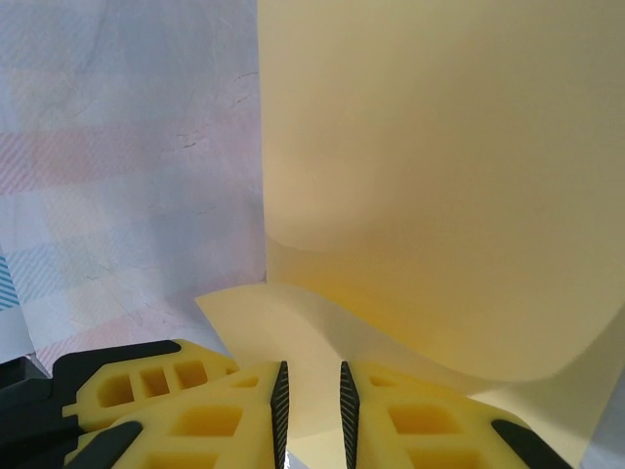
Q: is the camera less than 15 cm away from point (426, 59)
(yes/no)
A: Yes.
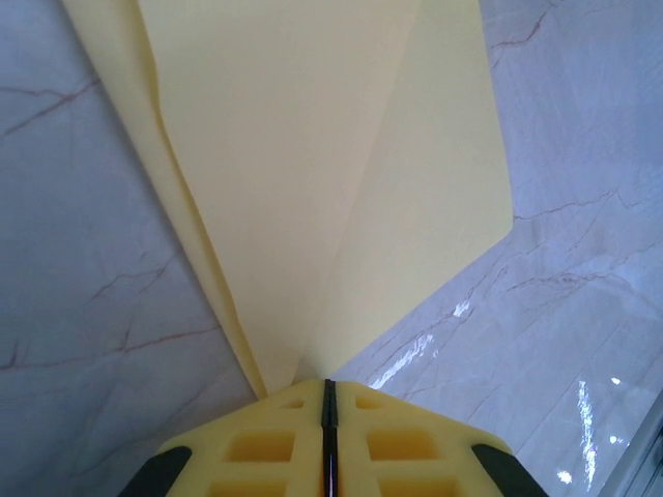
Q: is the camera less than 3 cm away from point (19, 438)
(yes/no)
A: No.
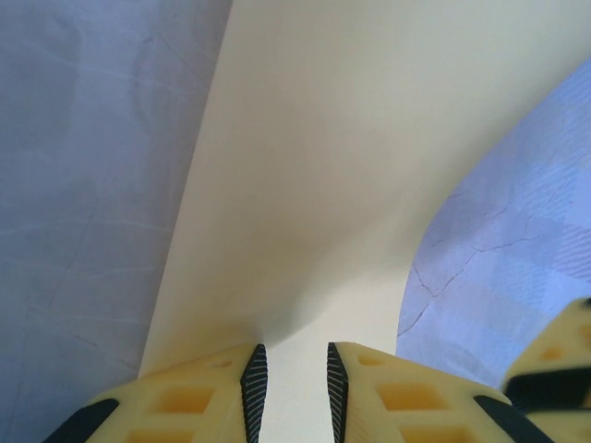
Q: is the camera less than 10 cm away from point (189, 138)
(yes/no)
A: Yes.
